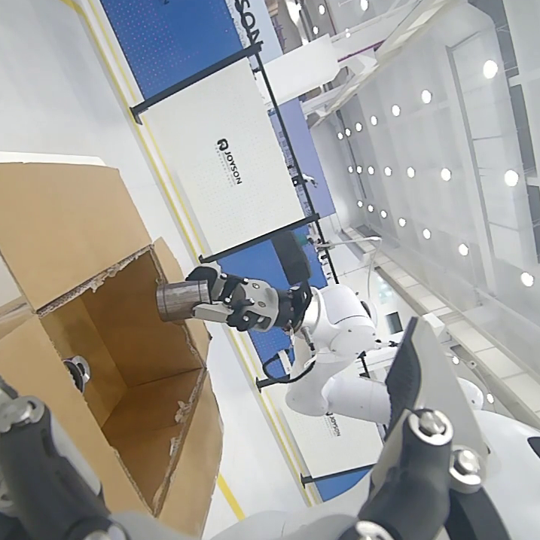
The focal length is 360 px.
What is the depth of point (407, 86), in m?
6.249
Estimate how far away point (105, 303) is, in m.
0.602
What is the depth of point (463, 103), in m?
5.305
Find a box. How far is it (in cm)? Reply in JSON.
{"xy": [71, 236], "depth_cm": 35.3}
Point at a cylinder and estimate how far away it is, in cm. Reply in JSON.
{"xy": [178, 300], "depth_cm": 49.0}
